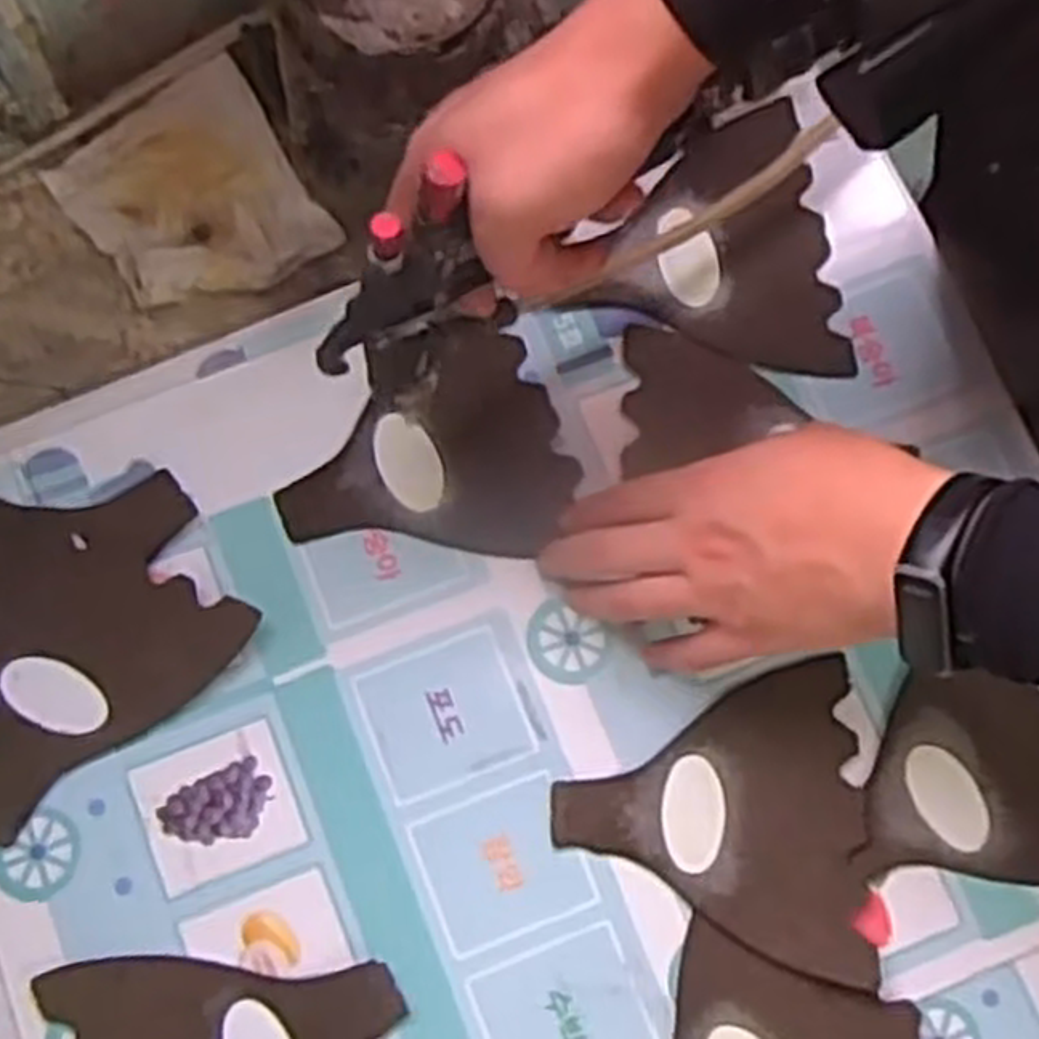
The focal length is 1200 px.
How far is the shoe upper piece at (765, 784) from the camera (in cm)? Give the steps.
Endpoints: (834, 653), (834, 984)
Physical span: about 14.5 cm
Apparent span = 984 - 653 = 331 px
Depth = focal length * physical span / apparent span = 1200 * 14.5 / 331 = 52.6 cm
